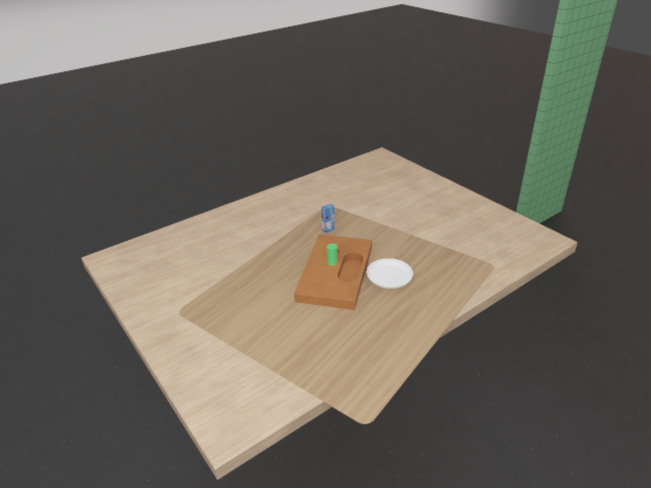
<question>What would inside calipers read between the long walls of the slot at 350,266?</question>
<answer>Approximately 43 mm</answer>
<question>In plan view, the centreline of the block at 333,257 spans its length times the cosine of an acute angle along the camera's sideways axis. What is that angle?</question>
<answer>Approximately 77°</answer>
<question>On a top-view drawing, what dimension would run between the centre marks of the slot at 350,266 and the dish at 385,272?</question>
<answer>Approximately 81 mm</answer>
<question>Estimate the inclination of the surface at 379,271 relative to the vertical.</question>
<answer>Approximately 88°</answer>
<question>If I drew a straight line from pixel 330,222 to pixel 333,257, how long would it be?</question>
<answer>Approximately 161 mm</answer>
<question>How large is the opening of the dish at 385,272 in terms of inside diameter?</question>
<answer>Approximately 91 mm</answer>
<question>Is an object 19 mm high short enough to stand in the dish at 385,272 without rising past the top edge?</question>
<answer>No</answer>
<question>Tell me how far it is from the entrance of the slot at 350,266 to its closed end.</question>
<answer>Approximately 19 mm</answer>
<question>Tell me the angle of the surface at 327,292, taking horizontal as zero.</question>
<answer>Approximately 2°</answer>
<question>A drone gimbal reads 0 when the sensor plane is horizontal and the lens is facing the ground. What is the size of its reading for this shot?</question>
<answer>Approximately 55°</answer>
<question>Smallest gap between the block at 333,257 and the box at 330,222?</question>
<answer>Approximately 37 mm</answer>
